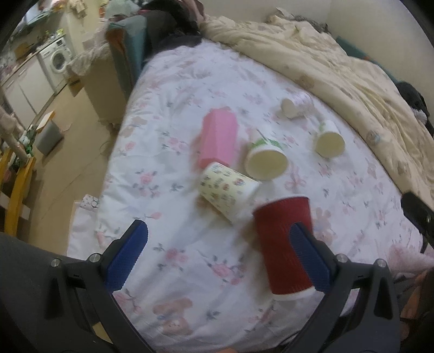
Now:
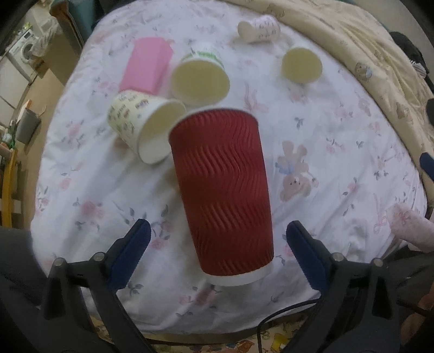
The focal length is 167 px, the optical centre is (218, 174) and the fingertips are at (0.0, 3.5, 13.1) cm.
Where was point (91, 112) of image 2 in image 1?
[163, 165]
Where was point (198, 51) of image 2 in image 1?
[268, 138]
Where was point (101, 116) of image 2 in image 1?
[176, 172]
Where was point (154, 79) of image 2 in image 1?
[230, 153]
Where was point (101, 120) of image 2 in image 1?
[176, 176]
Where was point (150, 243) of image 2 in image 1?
[230, 280]
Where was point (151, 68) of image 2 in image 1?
[229, 143]
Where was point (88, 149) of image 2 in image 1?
[165, 201]
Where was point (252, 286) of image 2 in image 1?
[296, 303]
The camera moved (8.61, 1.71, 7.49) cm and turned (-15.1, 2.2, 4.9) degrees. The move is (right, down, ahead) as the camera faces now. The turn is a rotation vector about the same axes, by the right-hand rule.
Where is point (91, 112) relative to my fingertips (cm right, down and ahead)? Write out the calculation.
Match in image 1: (163, 165)
Lens distortion: too large to triangulate
Depth ≈ 18.8 cm
Right of the camera ≈ -19.4 cm
Down from the camera ≈ -9.5 cm
From the fingertips = (right, down, depth) - fingertips = (-19.4, -9.5, 18.8) - (0.0, 3.5, 13.1) = (-19.4, -13.0, 5.7) cm
Would the fingertips close on that exact spot? no
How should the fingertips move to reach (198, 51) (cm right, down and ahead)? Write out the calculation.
Match in image 1: (268, 138)
Lens distortion: too large to triangulate
Depth ≈ 16.0 cm
Right of the camera ≈ -2.3 cm
Down from the camera ≈ -14.8 cm
From the fingertips = (right, down, depth) - fingertips = (-2.3, -14.8, 16.0) - (0.0, 3.5, 13.1) = (-2.3, -18.3, 2.9) cm
Would the fingertips close on that exact spot? no
